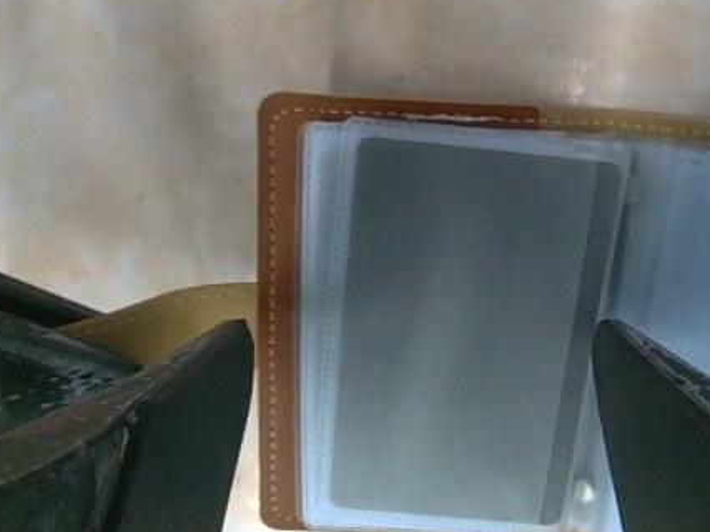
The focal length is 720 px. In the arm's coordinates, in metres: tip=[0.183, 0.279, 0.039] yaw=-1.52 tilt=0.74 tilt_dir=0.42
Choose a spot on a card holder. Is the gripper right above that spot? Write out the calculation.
Card holder: at (478, 226)
Going straight down, the gripper lands at: (433, 325)
Gap right in the image ≈ 0.009 m
Gap up in the image ≈ 0.022 m
Image right, in the arm's axes = (cos(yaw), sin(yaw)) = (cos(-1.52), sin(-1.52)) = (0.051, -0.999)
Image up, in the arm's axes = (-sin(yaw), cos(yaw)) = (0.999, 0.051)
Move = gap right * image right + gap up * image up = 0.009 * (0.051, -0.999) + 0.022 * (0.999, 0.051) = (0.022, -0.008) m
Target = tip + move = (0.183, 0.279) + (0.022, -0.008) = (0.205, 0.271) m
Length of the move = sqrt(0.022^2 + (-0.008)^2) = 0.023 m
Lined up (within 0.02 m)? 0.023 >= 0.02, so no
